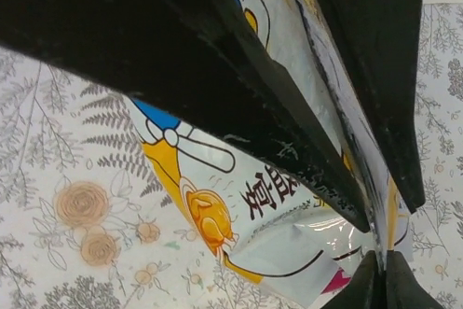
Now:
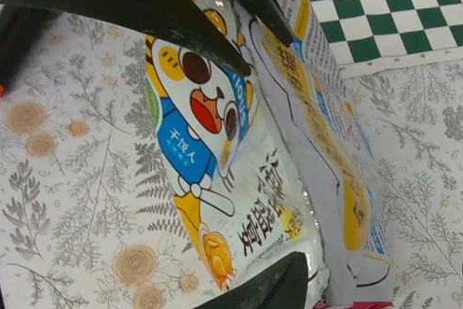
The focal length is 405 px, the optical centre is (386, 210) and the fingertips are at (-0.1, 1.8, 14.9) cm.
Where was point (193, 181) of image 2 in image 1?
[167, 127]
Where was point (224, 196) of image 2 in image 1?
[216, 147]
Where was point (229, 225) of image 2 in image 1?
[226, 183]
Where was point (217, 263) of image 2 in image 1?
[209, 226]
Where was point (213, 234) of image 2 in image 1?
[203, 192]
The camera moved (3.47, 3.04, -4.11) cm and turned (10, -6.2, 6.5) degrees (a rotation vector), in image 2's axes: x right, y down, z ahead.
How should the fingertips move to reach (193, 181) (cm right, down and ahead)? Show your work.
In image 1: (167, 127)
Lens distortion: small
With the camera's turn undone = (167, 127) rotated by (-10, 6.2, -6.5) degrees = (220, 222)
Shift in y = 222 - 181 = 41 px
Pixels from centre = 222 - 210 = 12 px
Depth = (focal length * move down - pixels from centre * move ahead) / shift = (405 * 3.04 - 12 * (-4.11)) / 41 = (1231.2 - (-49.32)) / 41 = 1280.52 / 41 = 31.2 cm
Right of the camera = (x - centre x) * depth / focal length = (193 - 386) * 31.2 / 405 = -14.9 cm
Down from the camera = (y - centre y) * depth / focal length = (181 - 210) * 31.2 / 405 = -2.2 cm
Offset = (right, down, depth) - fingertips = (-14.9, -2.2, 31.2) - (-0.1, 1.8, 14.9) = (-14.8, -4.0, 16.3) cm
If I closed now, would that point be between the fingertips? no
